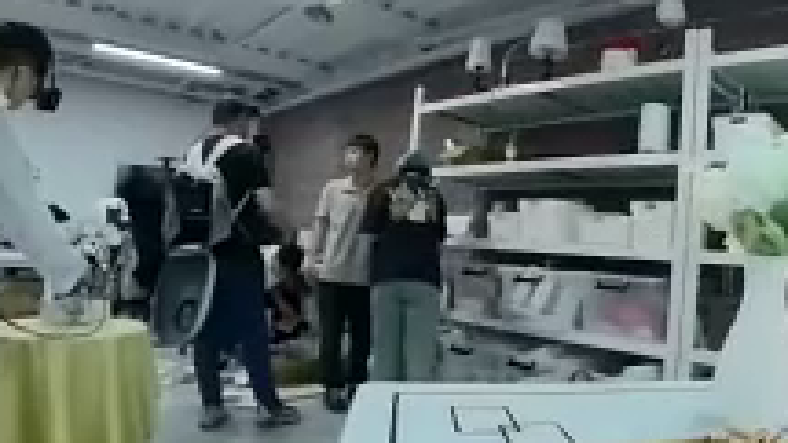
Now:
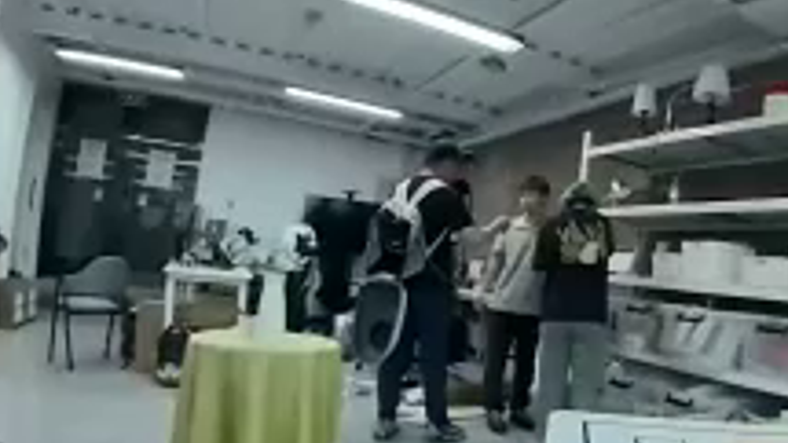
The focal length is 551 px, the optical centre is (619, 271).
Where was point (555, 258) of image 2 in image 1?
[383, 219]
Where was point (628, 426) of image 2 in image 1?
[445, 394]
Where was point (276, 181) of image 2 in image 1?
[81, 148]
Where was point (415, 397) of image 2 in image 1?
[241, 379]
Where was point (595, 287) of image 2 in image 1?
[427, 251]
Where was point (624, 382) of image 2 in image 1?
[465, 348]
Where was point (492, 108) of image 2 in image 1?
[319, 63]
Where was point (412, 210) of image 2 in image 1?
[211, 170]
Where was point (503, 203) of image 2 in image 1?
[330, 165]
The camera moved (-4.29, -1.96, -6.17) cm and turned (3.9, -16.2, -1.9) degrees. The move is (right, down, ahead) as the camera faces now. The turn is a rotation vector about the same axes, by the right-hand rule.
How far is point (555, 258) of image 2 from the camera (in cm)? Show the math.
In image 1: (383, 219)
Lens distortion: too large to triangulate
Depth: about 283.3 cm
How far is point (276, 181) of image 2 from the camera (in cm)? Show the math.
In image 1: (81, 148)
Lens distortion: too large to triangulate
Depth: about 521.0 cm
